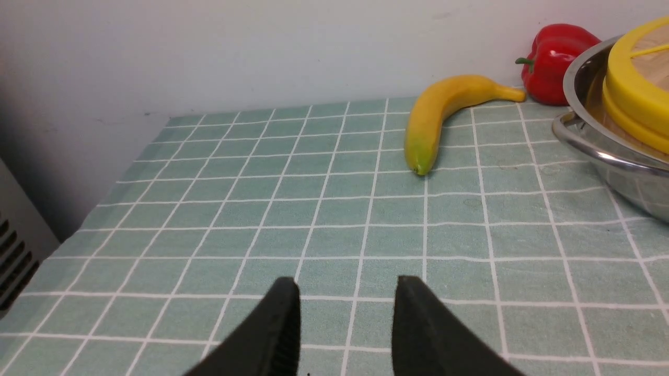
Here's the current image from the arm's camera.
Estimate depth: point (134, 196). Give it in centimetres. About 47.9 centimetres
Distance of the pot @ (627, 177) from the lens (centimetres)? About 31.8 centimetres
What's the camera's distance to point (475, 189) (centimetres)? About 39.7 centimetres
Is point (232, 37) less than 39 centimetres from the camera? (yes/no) No
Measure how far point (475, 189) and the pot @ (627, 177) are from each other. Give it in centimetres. About 11.2 centimetres
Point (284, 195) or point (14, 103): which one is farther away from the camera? Point (14, 103)
